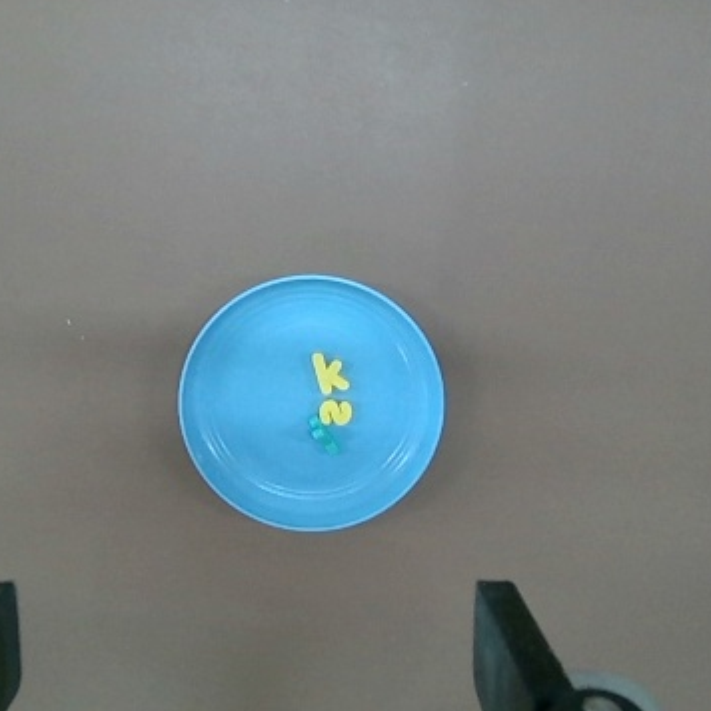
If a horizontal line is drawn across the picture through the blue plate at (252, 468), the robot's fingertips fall below it.
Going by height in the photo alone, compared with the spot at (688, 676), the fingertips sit higher.
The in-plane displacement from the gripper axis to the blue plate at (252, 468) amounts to 3 centimetres left and 10 centimetres down.
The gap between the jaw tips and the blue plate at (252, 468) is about 44 centimetres.
